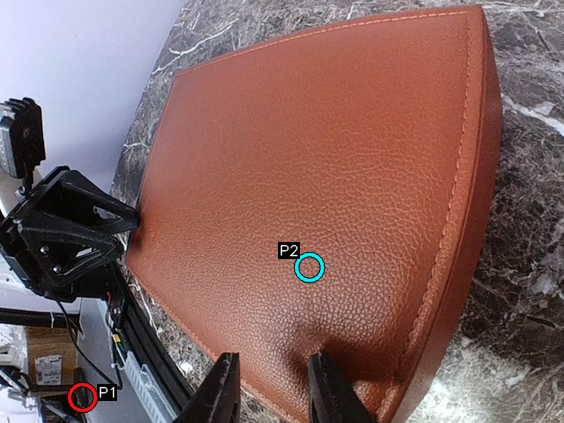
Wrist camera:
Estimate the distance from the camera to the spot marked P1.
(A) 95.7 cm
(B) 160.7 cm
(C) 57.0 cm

C

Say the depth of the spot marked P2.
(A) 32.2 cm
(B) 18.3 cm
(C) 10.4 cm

C

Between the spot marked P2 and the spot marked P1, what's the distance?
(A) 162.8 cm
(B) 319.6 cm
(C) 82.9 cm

C

